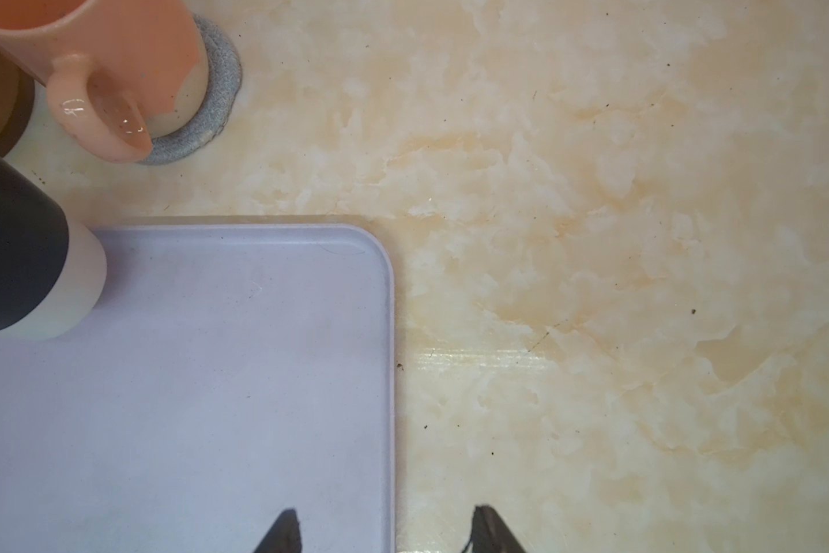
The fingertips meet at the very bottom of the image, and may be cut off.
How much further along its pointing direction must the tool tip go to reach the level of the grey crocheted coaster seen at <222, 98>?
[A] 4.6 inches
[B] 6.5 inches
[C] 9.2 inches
C
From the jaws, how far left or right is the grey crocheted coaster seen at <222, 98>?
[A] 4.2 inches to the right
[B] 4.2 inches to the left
B
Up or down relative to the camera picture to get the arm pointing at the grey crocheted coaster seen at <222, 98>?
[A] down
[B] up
B
